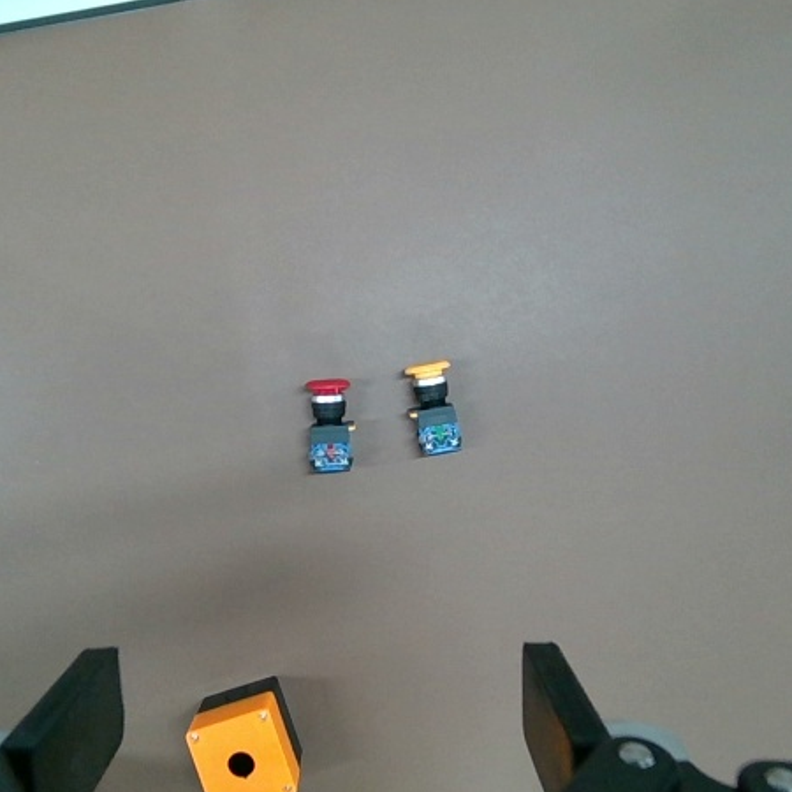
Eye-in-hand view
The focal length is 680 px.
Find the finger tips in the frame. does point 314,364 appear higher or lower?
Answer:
Point 314,364 is higher in the frame.
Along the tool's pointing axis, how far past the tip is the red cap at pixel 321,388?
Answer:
About 42.0 cm along the axis.
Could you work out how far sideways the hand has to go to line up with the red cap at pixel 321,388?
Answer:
Roughly 2.4 cm left for the red cap at pixel 321,388.
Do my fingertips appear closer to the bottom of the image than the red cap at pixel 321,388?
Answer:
Yes.
